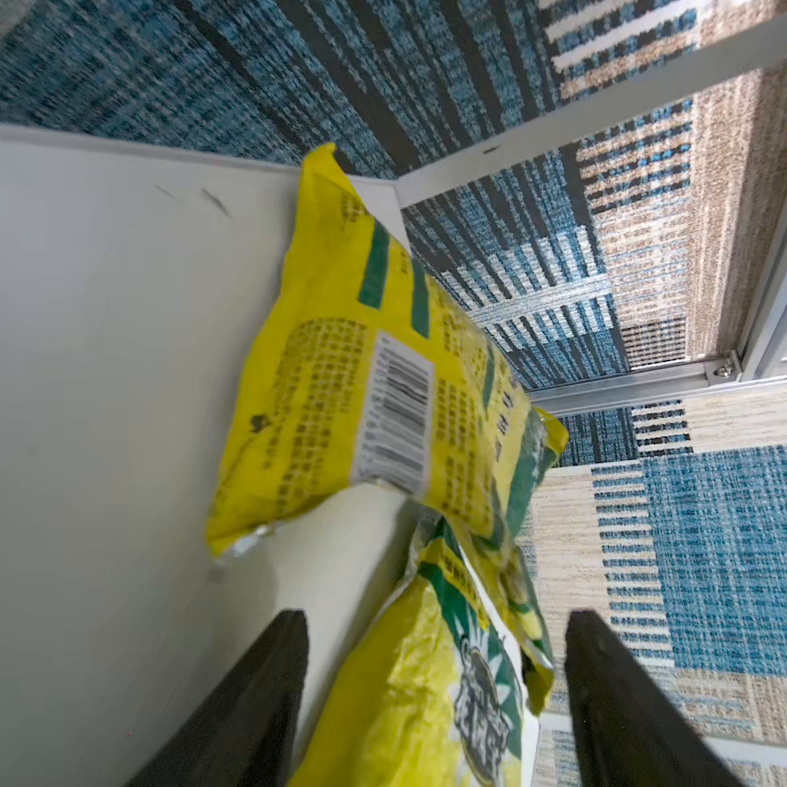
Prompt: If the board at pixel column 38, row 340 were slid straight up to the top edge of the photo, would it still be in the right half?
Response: no

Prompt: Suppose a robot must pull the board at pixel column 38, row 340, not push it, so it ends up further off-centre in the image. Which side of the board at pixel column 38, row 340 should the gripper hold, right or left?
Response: left

